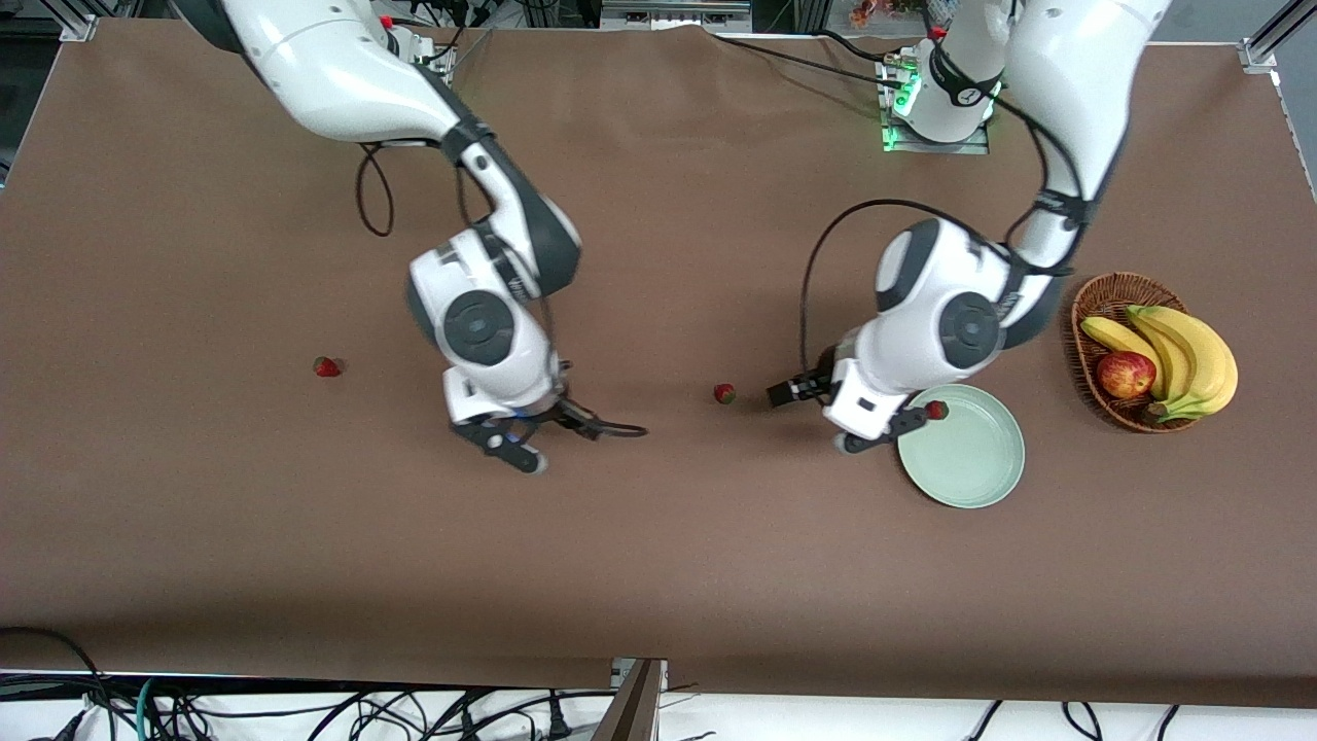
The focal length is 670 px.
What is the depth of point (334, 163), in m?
1.24
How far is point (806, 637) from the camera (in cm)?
97.9
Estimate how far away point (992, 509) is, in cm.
102.9
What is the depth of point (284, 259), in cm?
117.0
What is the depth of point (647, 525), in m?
1.03
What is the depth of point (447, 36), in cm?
132.1
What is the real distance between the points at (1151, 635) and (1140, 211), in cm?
72.4
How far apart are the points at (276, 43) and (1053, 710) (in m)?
1.24
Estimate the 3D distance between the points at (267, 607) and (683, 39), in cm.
121.1
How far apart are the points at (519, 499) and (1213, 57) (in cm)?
156.9
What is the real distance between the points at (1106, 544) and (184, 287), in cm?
156.0
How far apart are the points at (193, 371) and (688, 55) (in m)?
1.04
